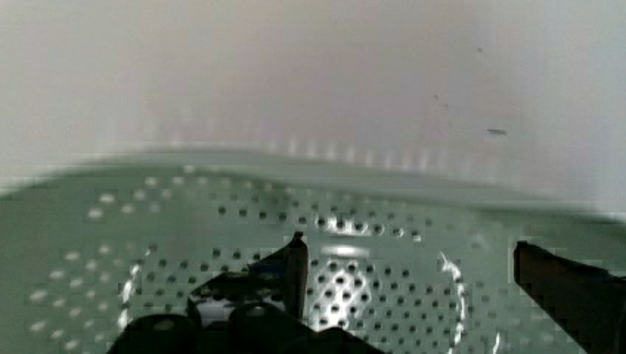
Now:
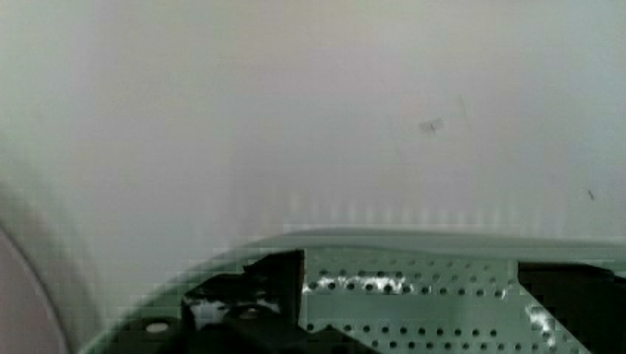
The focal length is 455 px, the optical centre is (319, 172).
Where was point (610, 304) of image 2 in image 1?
on the gripper
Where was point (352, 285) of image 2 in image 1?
out of view
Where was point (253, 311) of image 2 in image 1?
on the gripper
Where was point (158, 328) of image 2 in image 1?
on the gripper
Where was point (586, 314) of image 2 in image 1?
on the gripper
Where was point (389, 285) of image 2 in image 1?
out of view
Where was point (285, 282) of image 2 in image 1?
on the gripper
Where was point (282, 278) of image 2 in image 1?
on the gripper
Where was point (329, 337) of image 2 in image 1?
on the gripper
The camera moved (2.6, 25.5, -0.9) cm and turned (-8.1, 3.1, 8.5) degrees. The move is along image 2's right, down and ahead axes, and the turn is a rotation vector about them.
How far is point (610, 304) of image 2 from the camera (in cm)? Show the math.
Match in image 1: it moves with the camera, so can't triangulate
Depth ≈ 11.9 cm
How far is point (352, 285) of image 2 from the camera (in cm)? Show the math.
Match in image 1: out of view, so can't triangulate
Depth ≈ 19.3 cm
